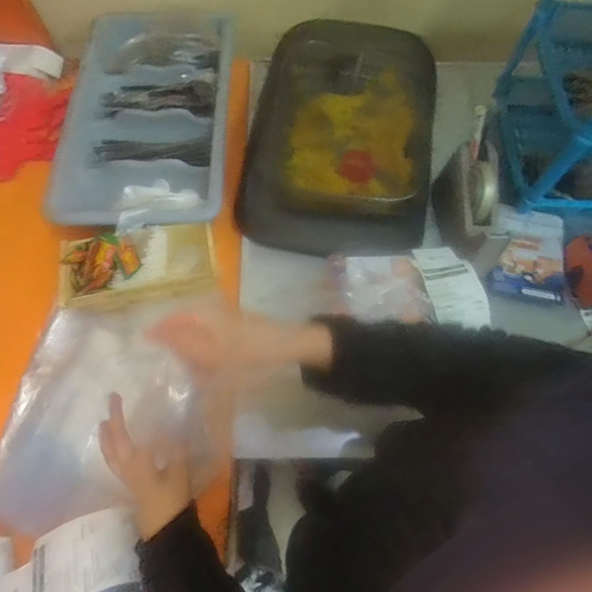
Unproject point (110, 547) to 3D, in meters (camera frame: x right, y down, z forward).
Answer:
(-0.207, 0.280, 0.450)

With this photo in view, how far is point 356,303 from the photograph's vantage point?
52.9 centimetres

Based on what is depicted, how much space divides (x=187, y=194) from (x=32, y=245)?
1.099ft

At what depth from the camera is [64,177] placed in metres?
0.67

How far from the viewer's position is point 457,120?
855 millimetres

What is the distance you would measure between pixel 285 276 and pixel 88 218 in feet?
1.12

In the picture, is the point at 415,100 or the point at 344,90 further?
the point at 415,100

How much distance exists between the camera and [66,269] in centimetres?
61.0

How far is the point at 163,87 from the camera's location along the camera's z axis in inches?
31.26

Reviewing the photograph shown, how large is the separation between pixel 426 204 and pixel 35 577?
2.330ft

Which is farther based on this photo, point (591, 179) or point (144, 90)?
point (144, 90)

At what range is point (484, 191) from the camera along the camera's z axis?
579 millimetres

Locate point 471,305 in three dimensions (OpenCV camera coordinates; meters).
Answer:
(0.221, 0.012, 0.508)

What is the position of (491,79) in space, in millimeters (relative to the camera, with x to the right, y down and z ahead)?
(376, -416, 776)

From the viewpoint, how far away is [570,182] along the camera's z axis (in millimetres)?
724

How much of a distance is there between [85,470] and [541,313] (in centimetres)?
71.2

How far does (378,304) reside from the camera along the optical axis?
530 mm

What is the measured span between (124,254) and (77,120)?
0.950 ft

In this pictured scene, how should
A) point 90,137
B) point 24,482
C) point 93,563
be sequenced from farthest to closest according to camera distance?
point 90,137
point 24,482
point 93,563

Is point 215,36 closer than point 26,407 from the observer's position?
No

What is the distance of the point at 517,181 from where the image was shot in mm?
677

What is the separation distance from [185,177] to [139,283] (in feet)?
0.75

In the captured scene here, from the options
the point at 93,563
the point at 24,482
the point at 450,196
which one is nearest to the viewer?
the point at 93,563
